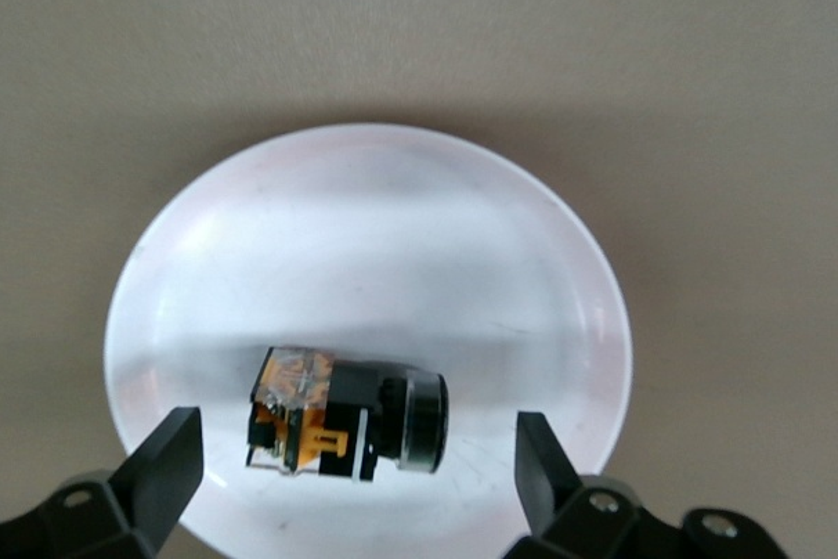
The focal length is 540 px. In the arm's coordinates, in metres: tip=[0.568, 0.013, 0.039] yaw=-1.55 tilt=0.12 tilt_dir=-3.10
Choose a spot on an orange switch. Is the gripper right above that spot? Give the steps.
Orange switch: at (347, 421)
Spot straight below the gripper: (365, 401)
Offset right in the image ≈ -0.006 m
Offset up in the image ≈ -0.005 m
Image right, in the arm's axes = (cos(yaw), sin(yaw)) = (cos(-1.55), sin(-1.55)) = (0.021, -1.000)
Image up, in the arm's axes = (-sin(yaw), cos(yaw)) = (1.000, 0.021)
Move = offset right × image right + offset up × image up = -0.006 × (0.021, -1.000) + (-0.005) × (1.000, 0.021) = (-0.005, 0.006) m
Target = tip + move = (0.568, 0.013) + (-0.005, 0.006) = (0.563, 0.019) m
Distance to move = √((-0.005)² + 0.006²) = 0.008 m
Lined up (within 0.02 m)? 0.008 < 0.02, so yes
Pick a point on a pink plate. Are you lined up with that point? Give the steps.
Pink plate: at (368, 227)
Spot straight below the gripper: (365, 401)
Offset right in the image ≈ 0.001 m
Offset up in the image ≈ 0.052 m
Image right, in the arm's axes = (cos(yaw), sin(yaw)) = (cos(-1.55), sin(-1.55)) = (0.021, -1.000)
Image up, in the arm's axes = (-sin(yaw), cos(yaw)) = (1.000, 0.021)
Move = offset right × image right + offset up × image up = 0.001 × (0.021, -1.000) + 0.052 × (1.000, 0.021) = (0.052, 0.000) m
Target = tip + move = (0.568, 0.013) + (0.052, 0.000) = (0.620, 0.013) m
Distance to move = √(0.052² + 0.000²) = 0.052 m
Lined up (within 0.02 m)? 0.052 ≥ 0.02, so no
